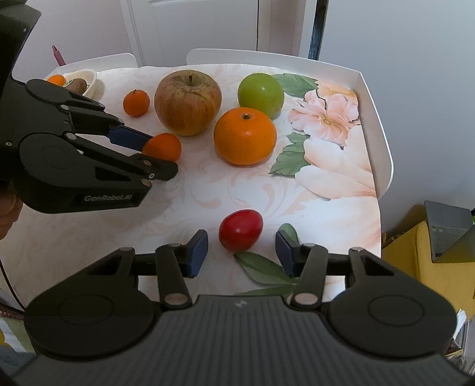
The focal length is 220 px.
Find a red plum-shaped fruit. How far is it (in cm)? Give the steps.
Pixel: (241, 229)
Opposite edges: (223, 247), (258, 212)
Apparent size = √((258 - 223)² + (247 - 212)²) = 49 px
True size ≈ 3.5 cm
Distance from the camera = focal length × true size / apparent size = 220 × 3.5 / 49 = 15.7 cm
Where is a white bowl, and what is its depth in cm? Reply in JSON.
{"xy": [90, 77], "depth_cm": 29.8}
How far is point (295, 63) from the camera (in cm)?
28.0
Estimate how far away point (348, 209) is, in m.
0.18
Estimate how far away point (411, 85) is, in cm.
30.1
